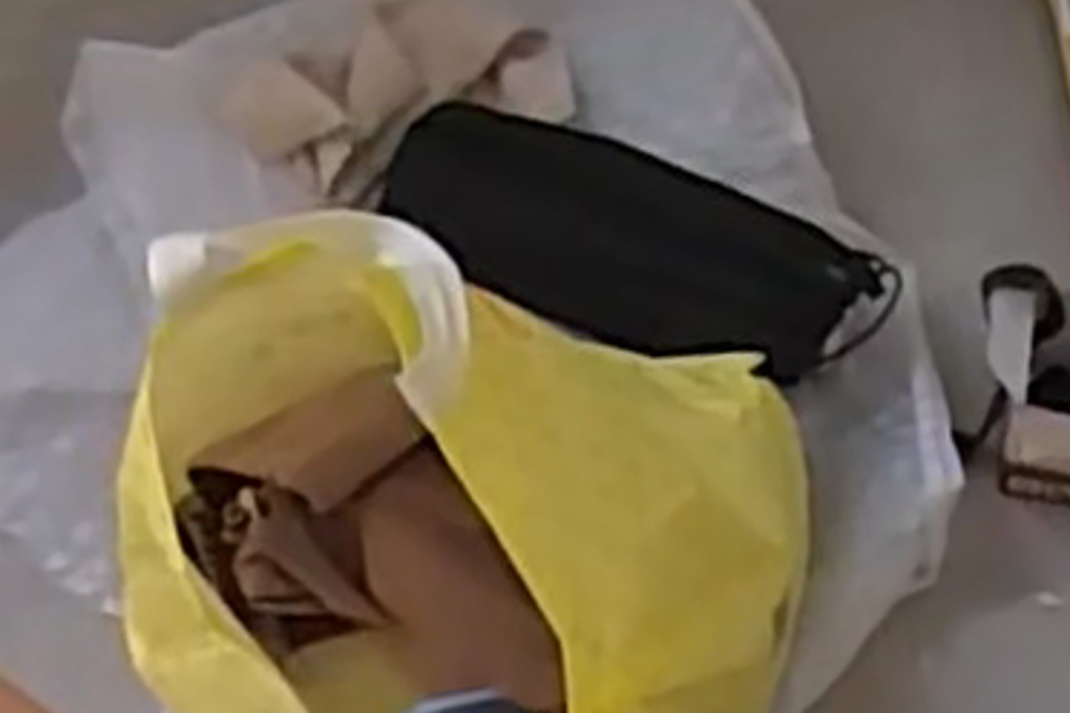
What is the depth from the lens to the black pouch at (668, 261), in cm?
106.3
